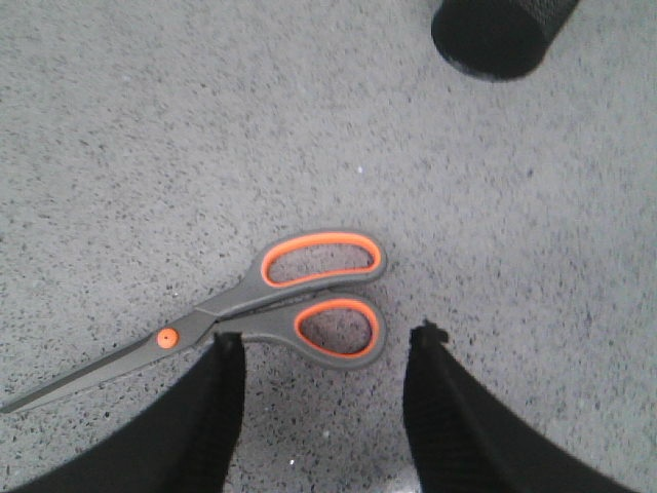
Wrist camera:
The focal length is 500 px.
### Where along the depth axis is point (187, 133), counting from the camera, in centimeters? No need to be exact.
about 31 cm

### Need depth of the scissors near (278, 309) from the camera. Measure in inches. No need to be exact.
about 10 in

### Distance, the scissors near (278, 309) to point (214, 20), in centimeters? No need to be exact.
about 21 cm

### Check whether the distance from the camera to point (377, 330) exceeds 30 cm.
no

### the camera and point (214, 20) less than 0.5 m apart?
yes

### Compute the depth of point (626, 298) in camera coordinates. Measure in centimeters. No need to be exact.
about 29 cm

